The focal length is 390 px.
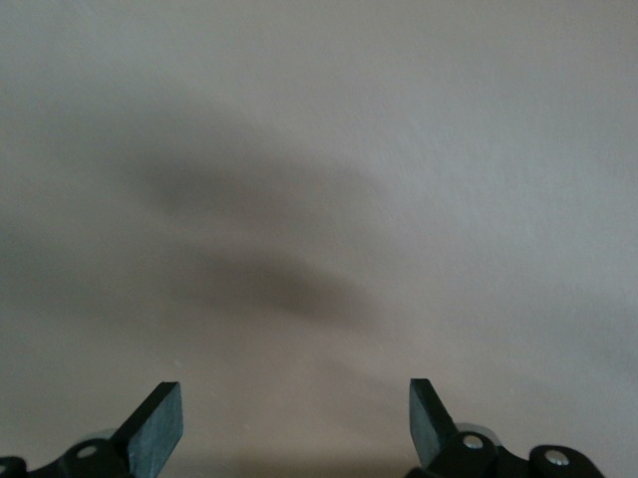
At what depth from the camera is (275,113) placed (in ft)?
0.726

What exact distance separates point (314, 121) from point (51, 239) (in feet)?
0.593

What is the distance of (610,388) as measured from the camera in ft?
0.811

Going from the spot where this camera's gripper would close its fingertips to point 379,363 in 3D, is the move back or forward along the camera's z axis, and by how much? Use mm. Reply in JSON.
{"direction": "forward", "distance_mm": 86}

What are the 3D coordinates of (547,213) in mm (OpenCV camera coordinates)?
(133, -18, 227)

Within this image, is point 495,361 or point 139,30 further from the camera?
point 495,361

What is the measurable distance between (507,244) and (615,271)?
68 mm

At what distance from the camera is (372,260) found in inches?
9.31

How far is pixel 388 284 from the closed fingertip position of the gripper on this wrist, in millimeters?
98

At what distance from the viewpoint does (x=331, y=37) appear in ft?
0.696

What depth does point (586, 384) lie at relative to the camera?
0.811 feet

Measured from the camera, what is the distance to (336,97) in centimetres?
21.8

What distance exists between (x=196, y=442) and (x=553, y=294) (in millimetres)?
256

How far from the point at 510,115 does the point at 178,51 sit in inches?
7.52

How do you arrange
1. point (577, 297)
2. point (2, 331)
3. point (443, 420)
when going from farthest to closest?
point (2, 331)
point (577, 297)
point (443, 420)

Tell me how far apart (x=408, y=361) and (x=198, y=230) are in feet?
0.514

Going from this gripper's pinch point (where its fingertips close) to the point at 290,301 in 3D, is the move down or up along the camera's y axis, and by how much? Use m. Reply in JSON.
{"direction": "up", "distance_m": 0.026}

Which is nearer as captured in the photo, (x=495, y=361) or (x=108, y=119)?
(x=108, y=119)

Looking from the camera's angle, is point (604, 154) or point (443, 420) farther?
point (604, 154)

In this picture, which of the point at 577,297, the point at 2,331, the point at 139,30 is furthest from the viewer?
the point at 2,331

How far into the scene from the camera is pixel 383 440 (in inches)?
10.29

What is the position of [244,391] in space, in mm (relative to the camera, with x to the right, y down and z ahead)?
(-52, 100, 258)

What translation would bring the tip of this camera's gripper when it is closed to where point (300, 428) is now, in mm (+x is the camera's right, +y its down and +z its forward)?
(-4, 64, 98)

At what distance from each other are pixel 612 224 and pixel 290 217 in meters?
0.191

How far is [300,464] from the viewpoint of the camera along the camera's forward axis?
26.8 centimetres

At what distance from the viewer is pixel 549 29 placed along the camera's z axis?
207 mm

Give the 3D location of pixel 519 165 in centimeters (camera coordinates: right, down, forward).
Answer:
(11.4, -4.5, 22.2)
